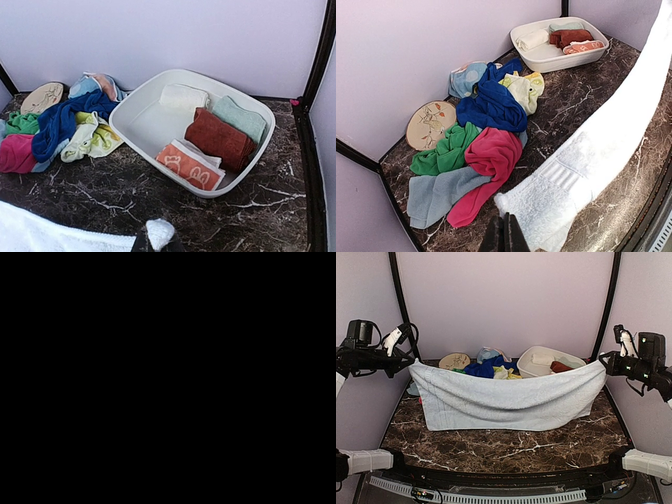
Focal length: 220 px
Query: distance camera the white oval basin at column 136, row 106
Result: around 59.5cm
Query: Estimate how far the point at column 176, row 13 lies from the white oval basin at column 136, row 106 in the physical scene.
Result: around 26.6cm
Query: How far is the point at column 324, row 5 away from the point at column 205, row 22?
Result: around 31.2cm
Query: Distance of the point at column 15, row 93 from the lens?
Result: around 88.8cm
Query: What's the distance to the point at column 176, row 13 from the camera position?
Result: around 51.6cm
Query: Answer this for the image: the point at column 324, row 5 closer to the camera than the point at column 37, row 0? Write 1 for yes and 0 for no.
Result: 1
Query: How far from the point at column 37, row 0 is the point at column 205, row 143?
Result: around 64.3cm
